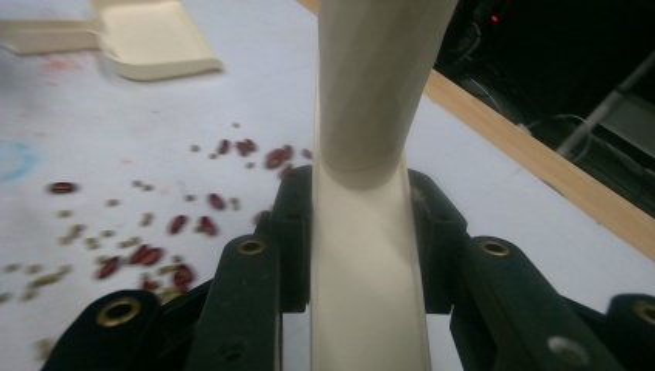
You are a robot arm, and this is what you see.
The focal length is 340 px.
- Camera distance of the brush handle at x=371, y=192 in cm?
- Roughly 9 cm from the viewpoint.
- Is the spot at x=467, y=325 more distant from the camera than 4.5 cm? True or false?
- true
